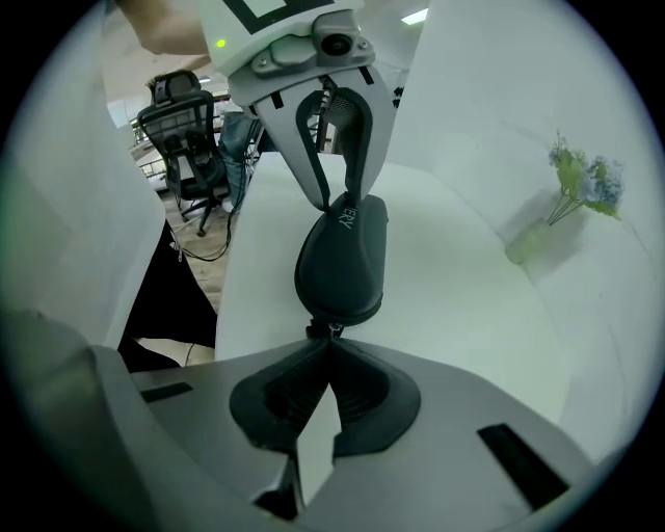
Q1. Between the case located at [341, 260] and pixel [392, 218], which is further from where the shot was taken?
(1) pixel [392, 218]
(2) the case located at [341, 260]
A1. (1) pixel [392, 218]

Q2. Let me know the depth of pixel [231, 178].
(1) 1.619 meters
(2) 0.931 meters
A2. (2) 0.931 meters

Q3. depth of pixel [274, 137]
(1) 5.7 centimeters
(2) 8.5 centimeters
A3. (2) 8.5 centimeters

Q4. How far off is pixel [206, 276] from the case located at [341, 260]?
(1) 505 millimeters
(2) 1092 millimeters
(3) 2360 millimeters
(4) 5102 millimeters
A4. (2) 1092 millimeters

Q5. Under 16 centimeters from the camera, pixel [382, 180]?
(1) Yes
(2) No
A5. (2) No

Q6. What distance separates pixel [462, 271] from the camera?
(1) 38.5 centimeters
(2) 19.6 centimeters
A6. (2) 19.6 centimeters

